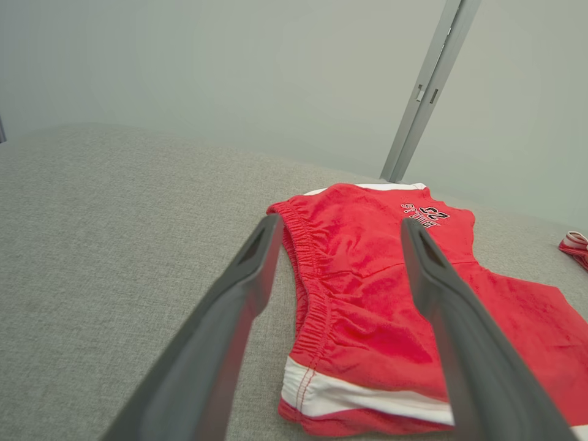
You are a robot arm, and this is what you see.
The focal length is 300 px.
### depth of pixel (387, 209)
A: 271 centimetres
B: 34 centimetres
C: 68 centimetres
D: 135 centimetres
B

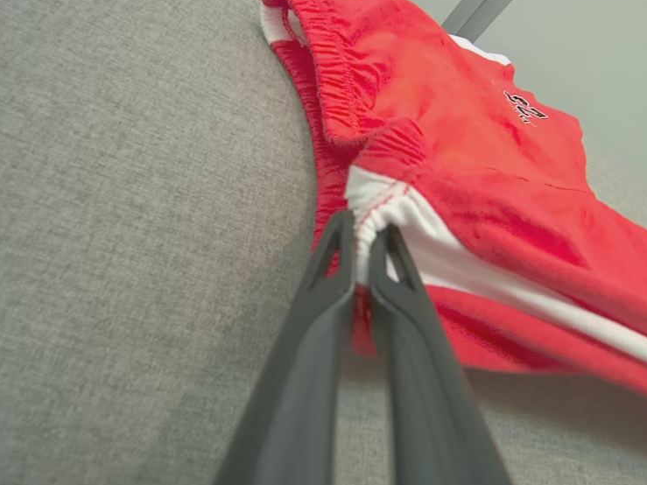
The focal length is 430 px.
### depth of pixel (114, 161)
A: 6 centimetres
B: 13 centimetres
B

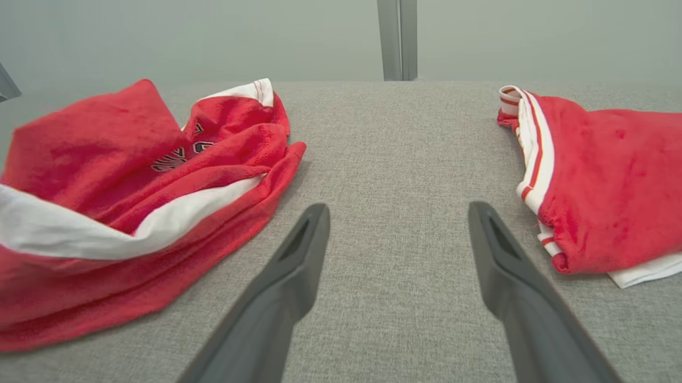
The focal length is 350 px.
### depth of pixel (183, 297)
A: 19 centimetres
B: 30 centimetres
A

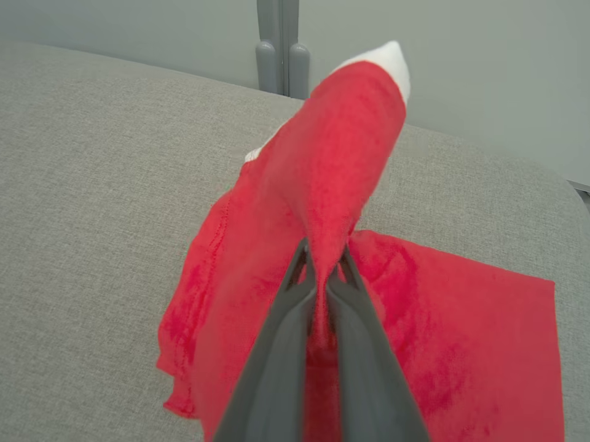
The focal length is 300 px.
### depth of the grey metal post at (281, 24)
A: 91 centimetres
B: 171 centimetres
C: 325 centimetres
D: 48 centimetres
D

